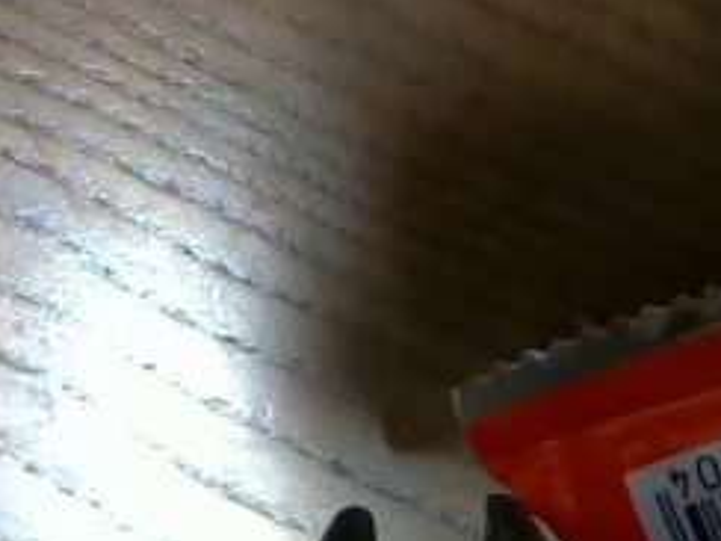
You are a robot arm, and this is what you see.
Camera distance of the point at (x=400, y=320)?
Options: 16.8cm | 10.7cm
10.7cm
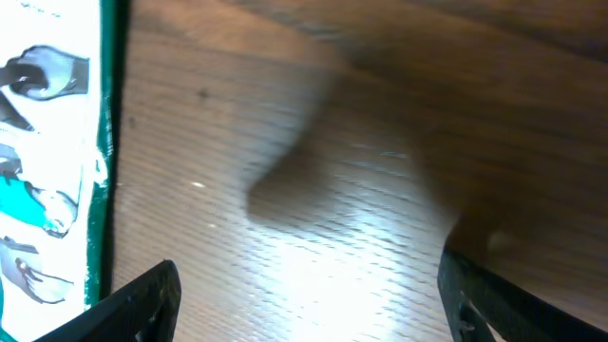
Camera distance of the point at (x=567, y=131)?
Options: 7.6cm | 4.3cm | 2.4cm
7.6cm
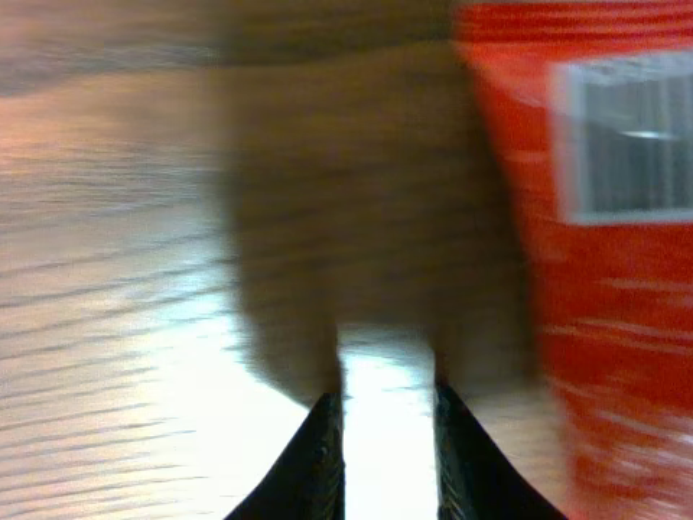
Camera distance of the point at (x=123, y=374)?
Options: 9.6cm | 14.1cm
9.6cm
